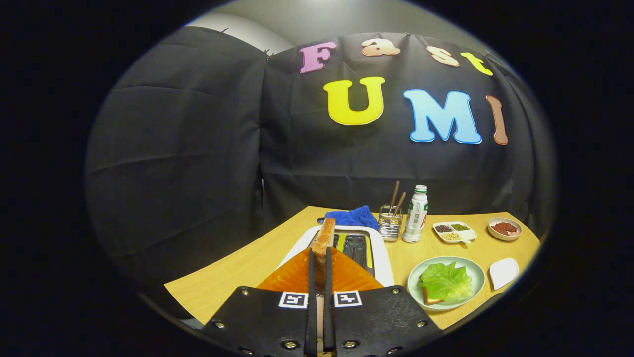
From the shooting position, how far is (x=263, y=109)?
34.34 inches

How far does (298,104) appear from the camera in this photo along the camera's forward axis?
785 mm

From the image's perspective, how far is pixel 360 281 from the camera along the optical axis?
8.4cm

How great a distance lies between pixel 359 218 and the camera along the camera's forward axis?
0.516 meters

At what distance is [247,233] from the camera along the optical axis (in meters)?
0.876

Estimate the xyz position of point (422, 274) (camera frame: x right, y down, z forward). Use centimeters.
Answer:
(21.8, 22.3, 24.7)

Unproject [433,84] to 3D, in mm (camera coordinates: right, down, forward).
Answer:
(527, -542, 472)

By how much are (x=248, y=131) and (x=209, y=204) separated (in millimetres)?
509

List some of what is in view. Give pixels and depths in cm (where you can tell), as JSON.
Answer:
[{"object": "white bottle", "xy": [416, 214], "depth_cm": 40.9}, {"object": "small bowl", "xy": [504, 228]}, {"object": "leafy greens", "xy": [446, 282]}, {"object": "blue cloth", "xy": [353, 217], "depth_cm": 52.7}, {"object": "white toaster", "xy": [383, 268], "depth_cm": 14.6}, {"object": "pale green plate", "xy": [475, 277]}]

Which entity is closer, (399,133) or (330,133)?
(399,133)

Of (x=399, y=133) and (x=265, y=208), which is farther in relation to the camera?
(x=265, y=208)

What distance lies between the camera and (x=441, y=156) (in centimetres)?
54.5

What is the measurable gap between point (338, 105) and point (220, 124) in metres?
0.602

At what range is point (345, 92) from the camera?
67.8cm

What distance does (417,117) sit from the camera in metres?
0.560

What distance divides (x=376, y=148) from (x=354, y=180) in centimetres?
19.6

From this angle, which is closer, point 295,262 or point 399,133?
point 295,262

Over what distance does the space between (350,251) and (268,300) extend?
0.150 meters
